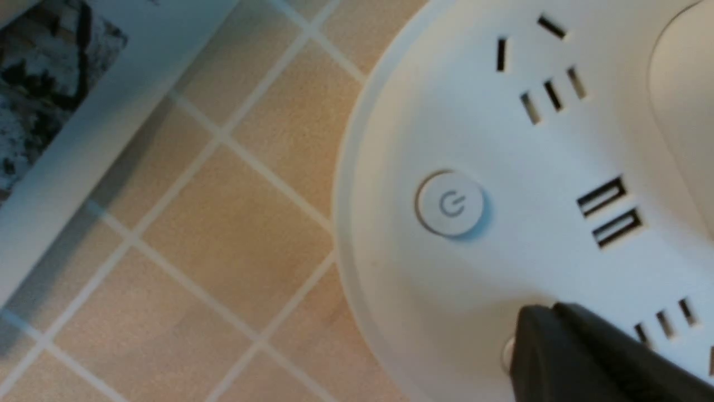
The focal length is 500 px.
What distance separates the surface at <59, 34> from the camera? Around 136 mm
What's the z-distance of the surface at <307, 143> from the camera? Around 144 mm
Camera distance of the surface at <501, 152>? Around 117 mm
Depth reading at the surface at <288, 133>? Around 143 mm
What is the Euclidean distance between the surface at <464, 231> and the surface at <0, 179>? Around 124 mm
